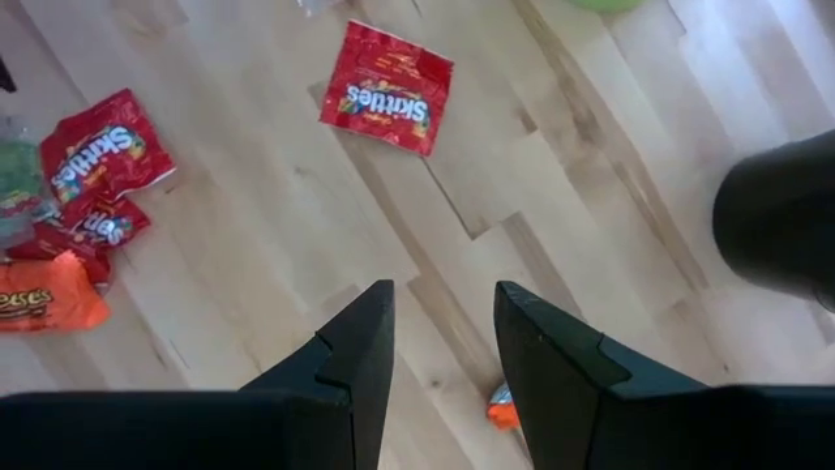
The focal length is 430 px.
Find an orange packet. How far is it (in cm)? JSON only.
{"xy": [50, 299], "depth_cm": 26.4}
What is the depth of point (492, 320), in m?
0.314
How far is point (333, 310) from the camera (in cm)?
30.2
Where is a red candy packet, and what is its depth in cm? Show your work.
Position in the image: (386, 93)
Endpoints: (335, 70), (444, 107)
Size in pixels = √((444 - 335)² + (107 - 70)²) = 115 px
Physical size ≈ 8.1 cm
Depth = focal length × physical size / size in pixels = 430 × 8.1 / 115 = 30.3 cm
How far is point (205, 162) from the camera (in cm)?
29.3
